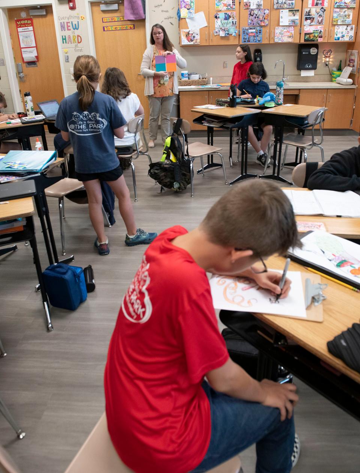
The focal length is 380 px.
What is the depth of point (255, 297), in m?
1.20
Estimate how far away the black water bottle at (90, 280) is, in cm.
265.3
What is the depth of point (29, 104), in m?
4.82
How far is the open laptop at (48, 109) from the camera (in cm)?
477.3
